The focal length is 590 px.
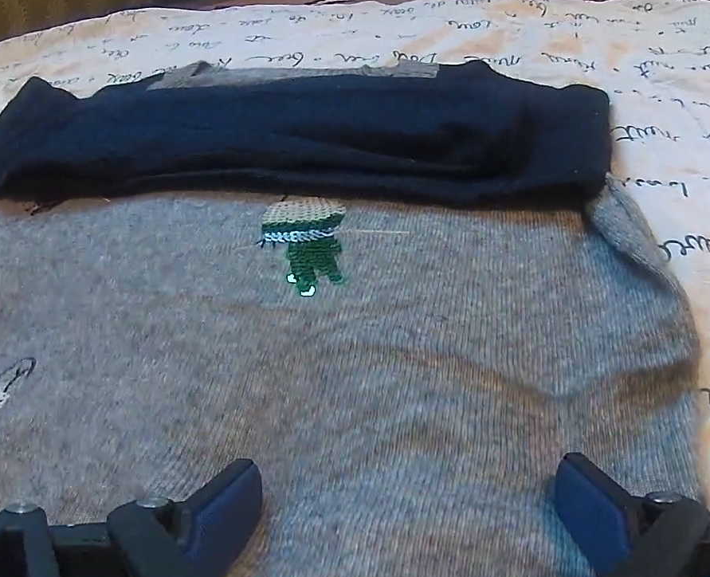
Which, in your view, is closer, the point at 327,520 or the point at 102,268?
the point at 327,520

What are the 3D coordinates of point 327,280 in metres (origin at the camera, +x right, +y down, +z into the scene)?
(-0.010, -0.003, 0.209)

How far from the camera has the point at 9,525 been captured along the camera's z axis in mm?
80

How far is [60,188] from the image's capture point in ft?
0.934

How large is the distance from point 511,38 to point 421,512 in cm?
41.5

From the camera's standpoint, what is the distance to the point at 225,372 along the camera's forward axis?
17.6 centimetres

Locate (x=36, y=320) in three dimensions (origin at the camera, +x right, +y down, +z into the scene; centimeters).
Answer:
(-12.2, 1.0, 20.5)

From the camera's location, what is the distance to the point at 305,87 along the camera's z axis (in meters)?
0.334

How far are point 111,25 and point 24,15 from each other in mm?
404

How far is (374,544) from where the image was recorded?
126 mm

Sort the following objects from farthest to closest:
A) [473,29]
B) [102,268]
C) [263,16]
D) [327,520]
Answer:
[263,16] → [473,29] → [102,268] → [327,520]

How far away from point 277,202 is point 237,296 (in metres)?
0.066

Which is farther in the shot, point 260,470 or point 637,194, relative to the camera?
point 637,194

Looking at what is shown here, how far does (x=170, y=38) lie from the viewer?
0.537m

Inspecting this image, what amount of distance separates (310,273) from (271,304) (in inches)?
0.81

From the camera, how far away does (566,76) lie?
0.380 m

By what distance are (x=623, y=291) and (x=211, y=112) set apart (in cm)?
23.5

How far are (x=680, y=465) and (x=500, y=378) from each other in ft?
0.184

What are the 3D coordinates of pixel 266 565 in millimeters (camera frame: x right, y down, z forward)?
(-21, 62, 123)

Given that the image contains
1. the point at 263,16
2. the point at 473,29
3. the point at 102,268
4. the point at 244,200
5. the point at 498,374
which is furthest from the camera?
the point at 263,16

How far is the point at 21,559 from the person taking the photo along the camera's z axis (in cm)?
7.6

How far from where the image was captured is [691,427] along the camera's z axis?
0.137 metres

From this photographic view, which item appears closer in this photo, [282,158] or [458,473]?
[458,473]
